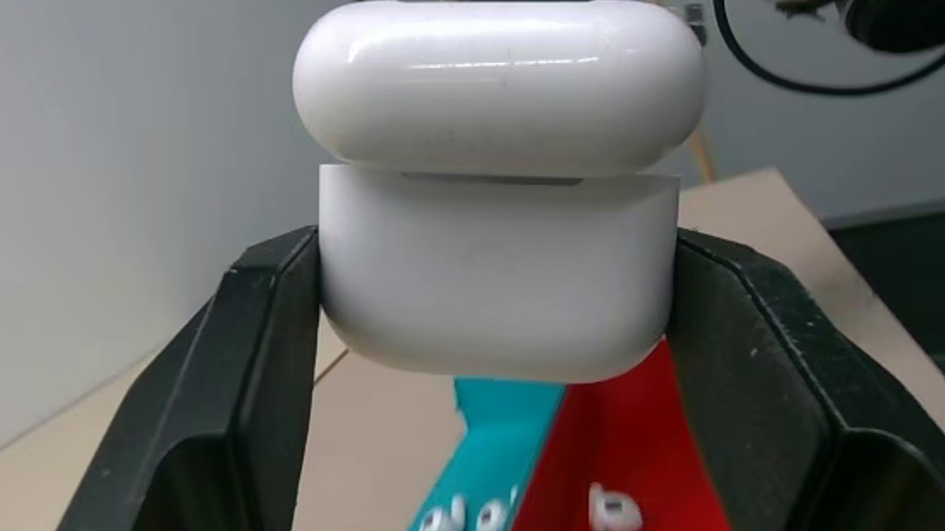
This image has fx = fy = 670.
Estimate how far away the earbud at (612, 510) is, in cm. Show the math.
Physical size ≈ 1.7 cm
Edge pixels: (589, 510), (638, 510)
Apparent size = 638 − 589 = 49 px
Distance = focal length × physical size / apparent size = 670 × 1.7 / 49 = 23.2 cm
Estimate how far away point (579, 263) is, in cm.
8.7
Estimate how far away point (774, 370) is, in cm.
6.7
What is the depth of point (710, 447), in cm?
8.0
